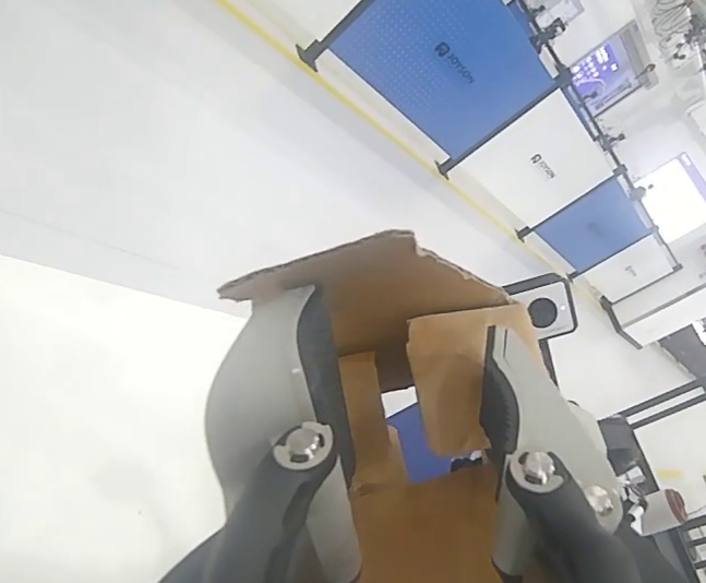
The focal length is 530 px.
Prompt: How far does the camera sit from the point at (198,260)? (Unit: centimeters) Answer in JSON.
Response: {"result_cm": 180.9}

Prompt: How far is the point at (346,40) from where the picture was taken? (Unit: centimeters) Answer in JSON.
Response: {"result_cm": 329.3}

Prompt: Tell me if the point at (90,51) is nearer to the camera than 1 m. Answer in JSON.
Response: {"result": false}

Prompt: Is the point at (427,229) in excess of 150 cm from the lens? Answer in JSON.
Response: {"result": true}

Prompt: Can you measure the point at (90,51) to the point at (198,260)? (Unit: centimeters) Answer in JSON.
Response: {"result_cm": 84.2}

